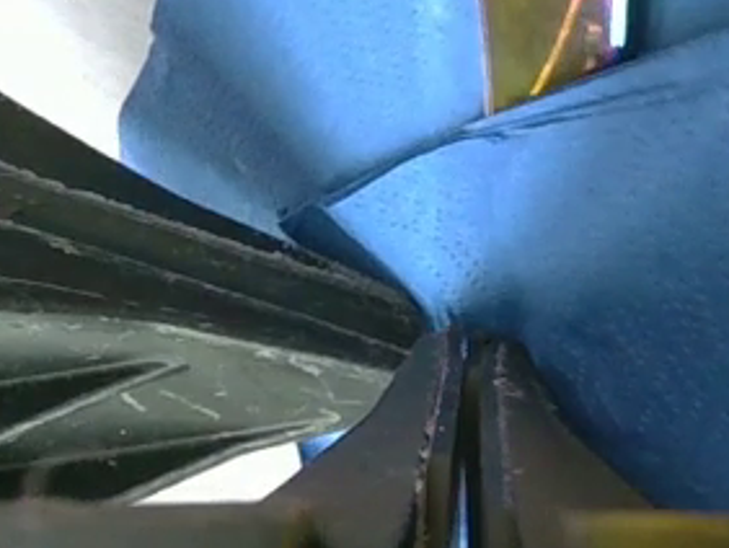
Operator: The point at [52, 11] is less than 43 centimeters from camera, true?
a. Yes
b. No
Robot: a
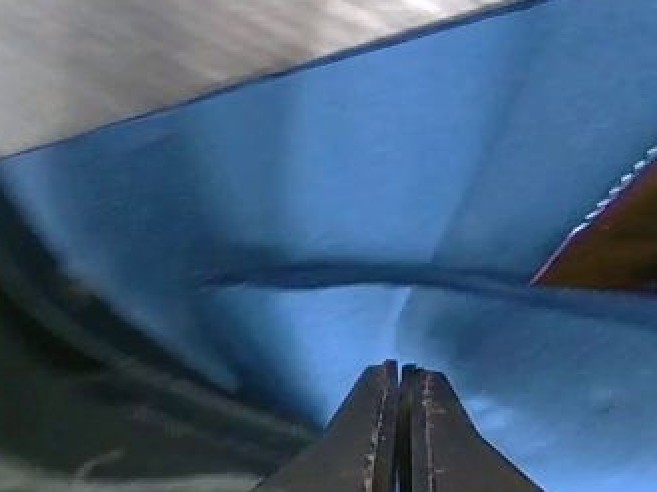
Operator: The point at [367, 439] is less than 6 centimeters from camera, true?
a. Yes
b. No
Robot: b
